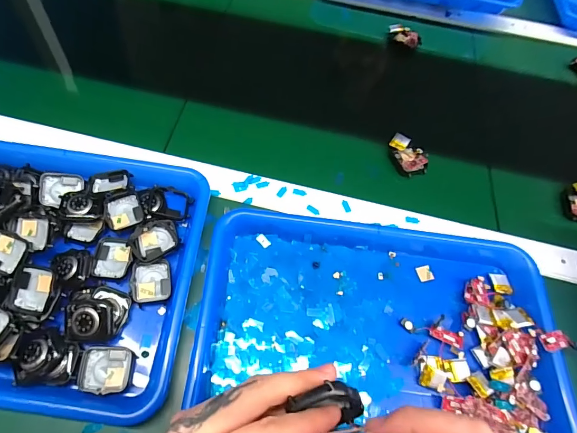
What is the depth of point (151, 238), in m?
0.36
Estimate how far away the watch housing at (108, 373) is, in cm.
31.6
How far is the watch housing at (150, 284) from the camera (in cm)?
35.0
